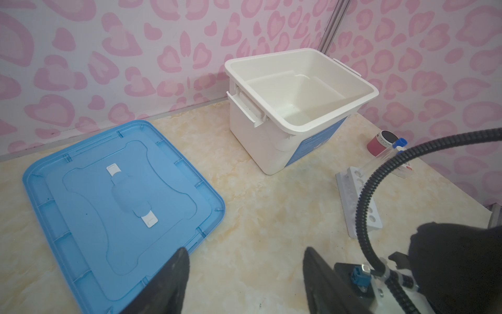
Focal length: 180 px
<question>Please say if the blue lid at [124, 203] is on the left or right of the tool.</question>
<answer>left</answer>
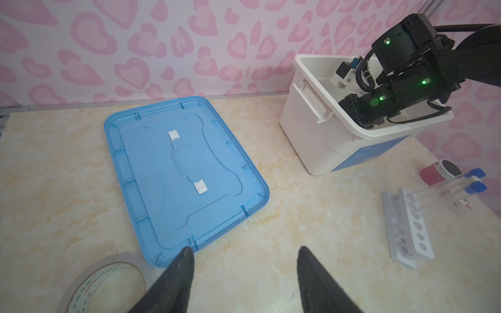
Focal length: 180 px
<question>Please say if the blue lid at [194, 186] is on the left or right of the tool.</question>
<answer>left</answer>
